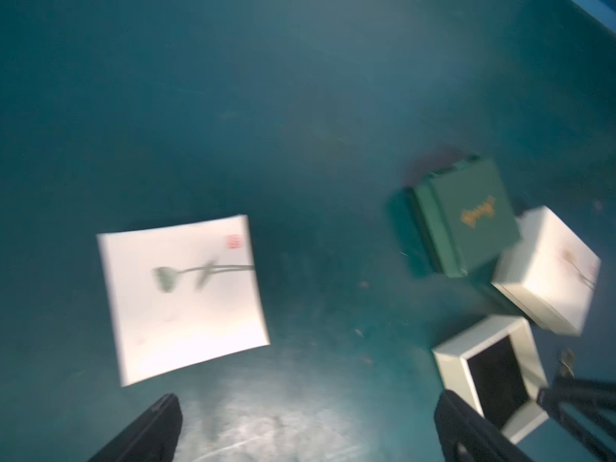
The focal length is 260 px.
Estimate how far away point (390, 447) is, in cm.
21.9
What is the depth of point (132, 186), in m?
0.183
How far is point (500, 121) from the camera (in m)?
0.304
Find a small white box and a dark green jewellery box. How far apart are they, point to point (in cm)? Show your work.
Small white box: at (547, 270), depth: about 24.9 cm
Dark green jewellery box: at (467, 223), depth: about 22.7 cm
Offset in the image plane: about 9.9 cm
Depth offset = 24.9 - 22.7 = 2.2 cm
Straight-line distance = sqrt(offset in the image plane^2 + depth offset^2) = sqrt(9.9^2 + 2.2^2) = 10.1 cm
